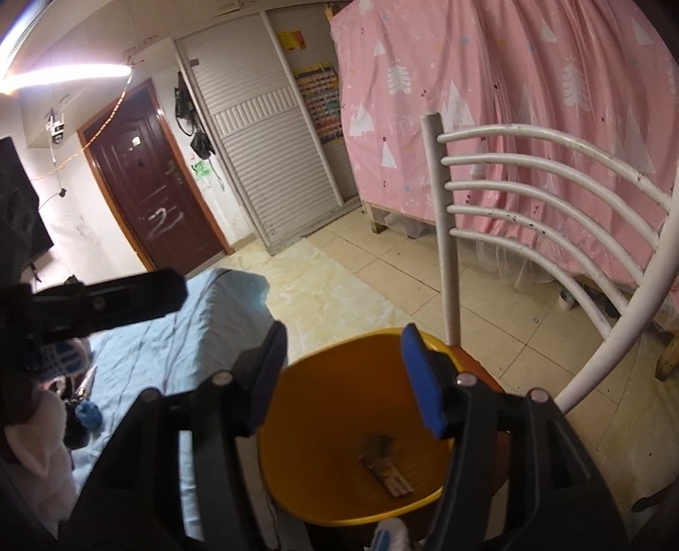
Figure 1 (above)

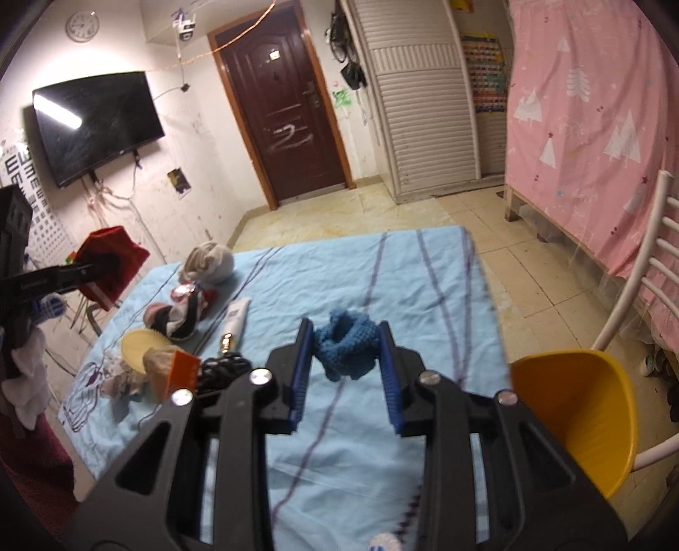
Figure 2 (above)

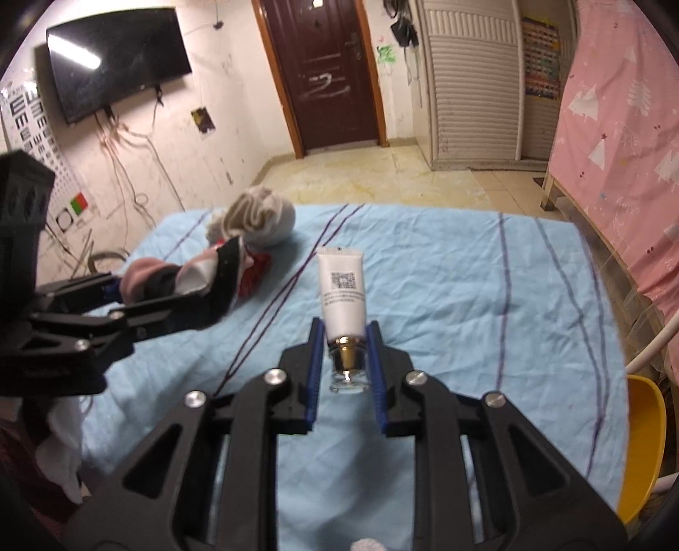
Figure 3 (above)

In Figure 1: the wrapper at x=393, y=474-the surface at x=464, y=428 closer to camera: The surface at x=464, y=428
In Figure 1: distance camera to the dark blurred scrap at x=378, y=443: 36.2 centimeters
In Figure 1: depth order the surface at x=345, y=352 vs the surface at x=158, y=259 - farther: The surface at x=158, y=259
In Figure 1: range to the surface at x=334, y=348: 30.9 centimeters
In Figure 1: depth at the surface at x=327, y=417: 34.8 centimeters
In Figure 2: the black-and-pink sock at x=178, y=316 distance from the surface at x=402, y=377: 25.8 centimeters
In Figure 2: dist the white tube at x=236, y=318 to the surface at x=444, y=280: 21.3 centimeters
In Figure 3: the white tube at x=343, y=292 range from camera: 12.6 centimeters
